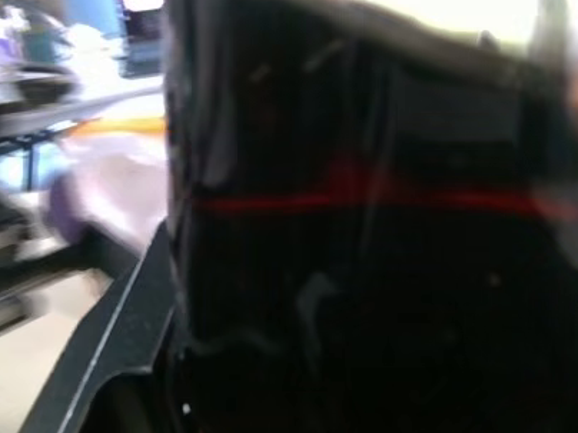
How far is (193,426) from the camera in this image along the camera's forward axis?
0.065 metres

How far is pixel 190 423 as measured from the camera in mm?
65

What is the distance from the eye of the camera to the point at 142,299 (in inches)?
2.72

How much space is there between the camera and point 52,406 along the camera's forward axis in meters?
0.059
